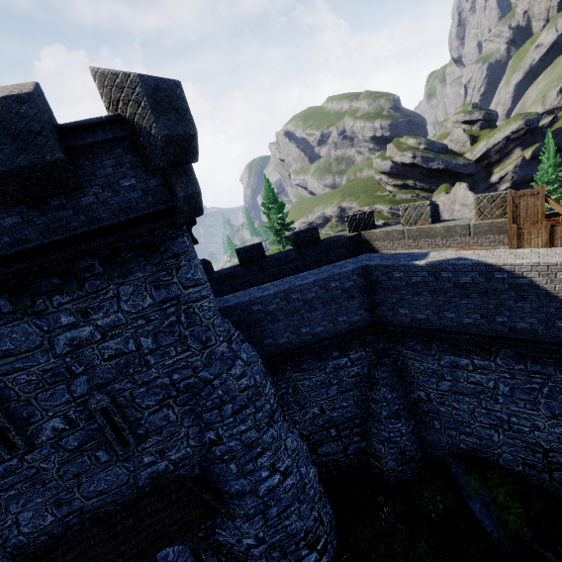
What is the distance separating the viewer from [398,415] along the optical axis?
13.6 m

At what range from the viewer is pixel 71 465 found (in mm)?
8984

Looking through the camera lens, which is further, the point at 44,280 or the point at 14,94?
the point at 44,280

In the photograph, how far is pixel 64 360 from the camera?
8.30 meters

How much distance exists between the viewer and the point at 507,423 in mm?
11609

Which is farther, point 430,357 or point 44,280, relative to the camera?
point 430,357

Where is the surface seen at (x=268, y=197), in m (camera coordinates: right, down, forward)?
(-1.68, -11.87, 45.15)

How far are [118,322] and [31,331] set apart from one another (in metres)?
1.86

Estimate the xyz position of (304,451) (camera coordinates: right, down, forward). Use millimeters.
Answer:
(892, 6411, 11814)

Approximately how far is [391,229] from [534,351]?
748 centimetres

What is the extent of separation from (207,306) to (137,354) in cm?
229

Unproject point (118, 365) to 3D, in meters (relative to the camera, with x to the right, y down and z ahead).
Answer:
(-4.42, 2.31, 8.80)

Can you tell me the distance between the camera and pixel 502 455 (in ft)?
40.4

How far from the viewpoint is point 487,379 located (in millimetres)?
11327

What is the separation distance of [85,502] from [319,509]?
8.03 meters

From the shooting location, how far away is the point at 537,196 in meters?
10.9

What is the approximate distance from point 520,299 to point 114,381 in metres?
11.9

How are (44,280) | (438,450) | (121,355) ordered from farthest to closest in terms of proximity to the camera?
(438,450) → (121,355) → (44,280)

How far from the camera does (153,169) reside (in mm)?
7421

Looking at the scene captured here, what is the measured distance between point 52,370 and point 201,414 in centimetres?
419

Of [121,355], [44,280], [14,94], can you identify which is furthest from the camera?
[121,355]

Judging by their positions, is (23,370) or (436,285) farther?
(436,285)

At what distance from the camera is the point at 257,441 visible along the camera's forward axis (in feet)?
34.1
